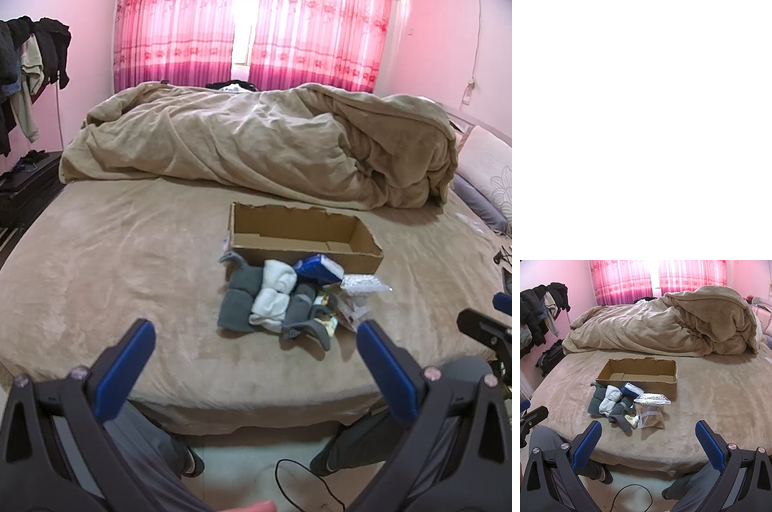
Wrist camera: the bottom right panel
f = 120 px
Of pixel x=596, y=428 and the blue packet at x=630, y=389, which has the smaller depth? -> Pixel x=596, y=428
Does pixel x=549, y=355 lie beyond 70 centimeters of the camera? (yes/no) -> Yes
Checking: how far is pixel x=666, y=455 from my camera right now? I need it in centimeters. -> Approximately 26.9 centimeters
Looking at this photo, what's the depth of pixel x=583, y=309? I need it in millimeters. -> Approximately 1961 millimeters
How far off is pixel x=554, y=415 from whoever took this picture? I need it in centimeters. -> Approximately 36.1 centimeters
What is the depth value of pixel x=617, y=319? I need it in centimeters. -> Approximately 59.1 centimeters
